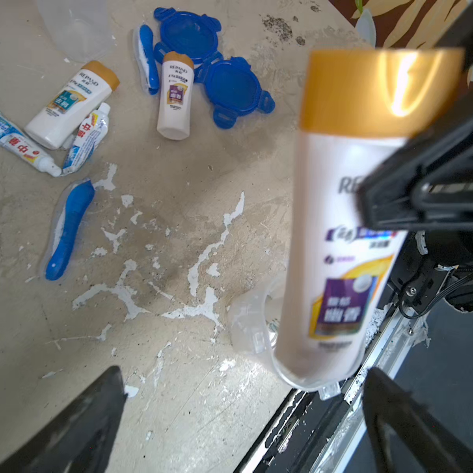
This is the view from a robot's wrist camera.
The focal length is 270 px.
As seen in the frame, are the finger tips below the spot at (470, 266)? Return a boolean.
True
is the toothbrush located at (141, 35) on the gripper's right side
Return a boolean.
False
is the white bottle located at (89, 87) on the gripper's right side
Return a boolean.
False
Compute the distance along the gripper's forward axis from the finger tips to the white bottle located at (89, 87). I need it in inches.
11.5 in
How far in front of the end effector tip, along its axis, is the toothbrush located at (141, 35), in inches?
14.9 in
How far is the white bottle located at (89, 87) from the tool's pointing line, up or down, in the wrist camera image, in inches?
3.6 in up
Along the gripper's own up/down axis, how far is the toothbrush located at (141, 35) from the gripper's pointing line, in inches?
6.0 in up
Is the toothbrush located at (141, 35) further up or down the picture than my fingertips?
Up
